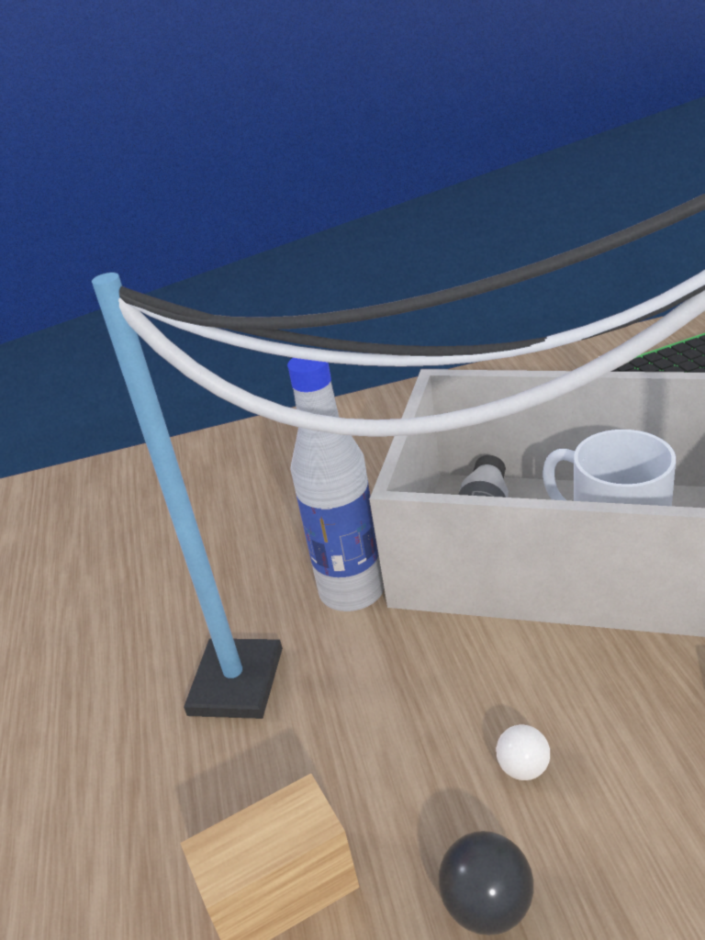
| the block seen at (272, 863) observed depth (centimeters) | 53 |
| est. distance the bottle seen at (333, 498) to the ball seen at (522, 752) (centimeters) | 24 |
| the ball seen at (522, 752) depth (centimeters) | 60 |
| distance camera to the bottle seen at (333, 498) (centimeters) | 70 |
